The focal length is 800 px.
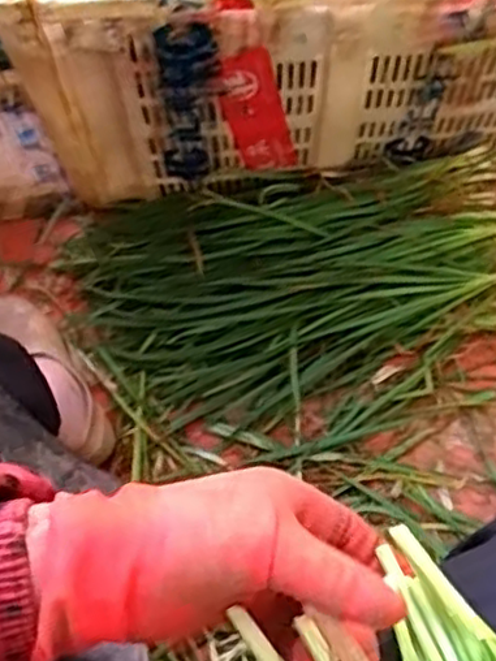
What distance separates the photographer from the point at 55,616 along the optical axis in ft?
1.002

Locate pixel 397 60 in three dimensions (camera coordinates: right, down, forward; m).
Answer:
(0.141, -0.253, 0.739)

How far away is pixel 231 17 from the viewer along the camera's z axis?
676 mm

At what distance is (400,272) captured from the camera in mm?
842

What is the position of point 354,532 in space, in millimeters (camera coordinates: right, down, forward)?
(50, 93, 367)

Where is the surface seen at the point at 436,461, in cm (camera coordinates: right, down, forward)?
(19.8, 13.6, 82.4)

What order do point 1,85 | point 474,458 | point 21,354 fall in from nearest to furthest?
point 21,354 → point 474,458 → point 1,85

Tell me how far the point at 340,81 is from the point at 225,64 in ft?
0.373

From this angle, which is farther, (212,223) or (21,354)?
(212,223)

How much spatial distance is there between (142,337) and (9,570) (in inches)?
22.34

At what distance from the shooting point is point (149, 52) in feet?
2.345

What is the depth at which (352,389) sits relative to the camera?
86.0 centimetres

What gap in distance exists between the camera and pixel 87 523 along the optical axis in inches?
12.46

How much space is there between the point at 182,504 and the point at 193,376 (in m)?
0.532

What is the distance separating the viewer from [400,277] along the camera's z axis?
845 mm

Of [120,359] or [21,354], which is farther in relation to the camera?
[120,359]

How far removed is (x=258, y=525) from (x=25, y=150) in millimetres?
720

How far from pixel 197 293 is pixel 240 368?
0.306ft

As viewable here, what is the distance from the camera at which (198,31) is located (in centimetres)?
67.2

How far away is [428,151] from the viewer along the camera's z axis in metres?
0.877

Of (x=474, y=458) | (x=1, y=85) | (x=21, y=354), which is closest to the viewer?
(x=21, y=354)

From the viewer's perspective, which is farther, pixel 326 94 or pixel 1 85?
pixel 1 85

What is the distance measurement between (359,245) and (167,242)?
211mm
